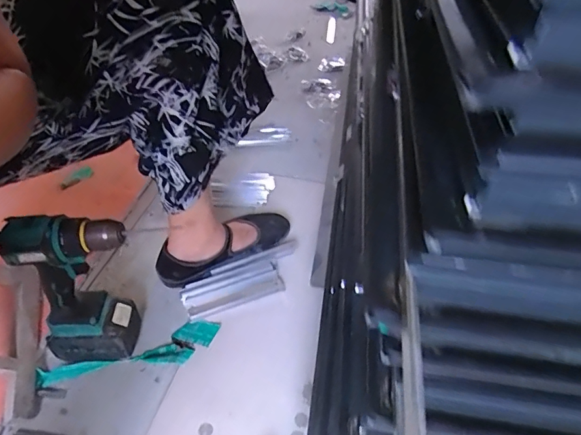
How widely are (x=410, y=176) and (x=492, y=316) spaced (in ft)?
0.299

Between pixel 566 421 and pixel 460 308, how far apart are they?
5.83 inches

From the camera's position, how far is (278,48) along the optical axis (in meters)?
1.481

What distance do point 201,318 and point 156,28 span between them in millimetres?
436

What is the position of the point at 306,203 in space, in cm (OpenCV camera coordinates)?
(3.1, -2.9, 90.7)

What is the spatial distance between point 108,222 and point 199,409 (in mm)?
289

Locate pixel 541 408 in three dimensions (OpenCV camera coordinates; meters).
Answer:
(0.171, 0.131, 0.309)

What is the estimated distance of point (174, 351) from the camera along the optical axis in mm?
649

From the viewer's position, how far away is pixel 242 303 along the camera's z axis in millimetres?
715

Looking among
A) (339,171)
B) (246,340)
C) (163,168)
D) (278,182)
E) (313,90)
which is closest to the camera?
(163,168)

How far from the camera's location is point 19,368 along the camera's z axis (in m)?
0.601

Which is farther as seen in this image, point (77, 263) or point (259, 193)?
point (259, 193)

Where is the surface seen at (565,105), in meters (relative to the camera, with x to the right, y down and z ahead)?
(0.095, -0.039, 0.158)

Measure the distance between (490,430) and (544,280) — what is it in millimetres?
163

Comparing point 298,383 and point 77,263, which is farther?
point 298,383

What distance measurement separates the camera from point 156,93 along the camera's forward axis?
0.502 m

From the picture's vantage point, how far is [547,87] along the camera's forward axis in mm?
151

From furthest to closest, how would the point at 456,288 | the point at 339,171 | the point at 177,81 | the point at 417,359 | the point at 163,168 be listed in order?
the point at 339,171
the point at 163,168
the point at 177,81
the point at 456,288
the point at 417,359

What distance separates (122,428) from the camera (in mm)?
580

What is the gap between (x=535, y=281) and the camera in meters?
0.227

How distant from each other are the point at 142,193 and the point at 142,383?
1.379 feet

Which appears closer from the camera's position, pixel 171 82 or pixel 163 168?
pixel 171 82

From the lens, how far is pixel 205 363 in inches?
25.39
